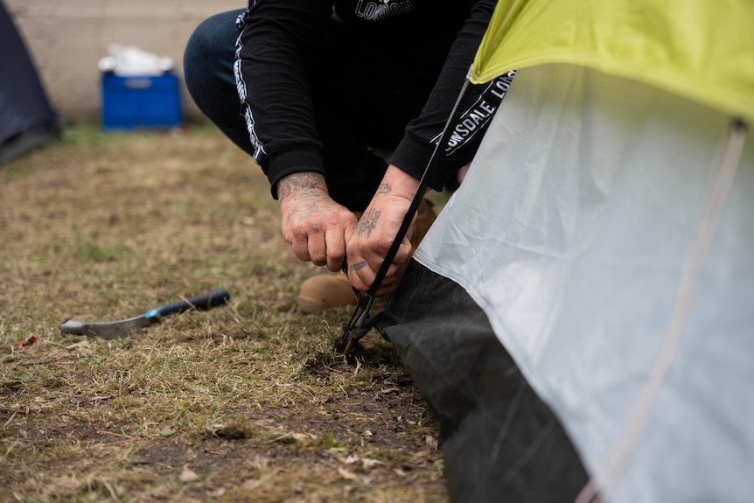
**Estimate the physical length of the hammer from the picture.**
0.30 m

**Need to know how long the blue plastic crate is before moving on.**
0.31 m

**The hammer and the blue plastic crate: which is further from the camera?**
The blue plastic crate

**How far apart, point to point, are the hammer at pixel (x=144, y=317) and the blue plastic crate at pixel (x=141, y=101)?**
2.71 m

